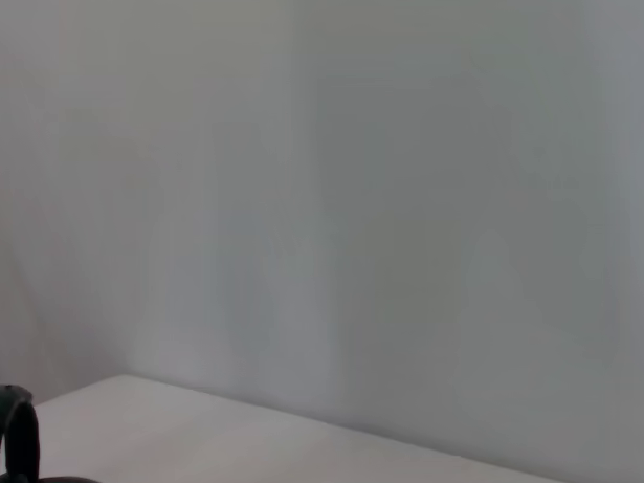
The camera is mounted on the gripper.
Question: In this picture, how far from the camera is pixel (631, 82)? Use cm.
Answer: 38.1 centimeters

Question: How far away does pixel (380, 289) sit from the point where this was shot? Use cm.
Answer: 54.1 centimeters

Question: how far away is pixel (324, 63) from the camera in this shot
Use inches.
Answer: 20.4 inches

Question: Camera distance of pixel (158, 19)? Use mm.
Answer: 631 millimeters

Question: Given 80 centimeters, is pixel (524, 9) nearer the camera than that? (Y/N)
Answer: Y

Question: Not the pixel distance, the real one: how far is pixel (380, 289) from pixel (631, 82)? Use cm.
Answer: 25.1 centimeters

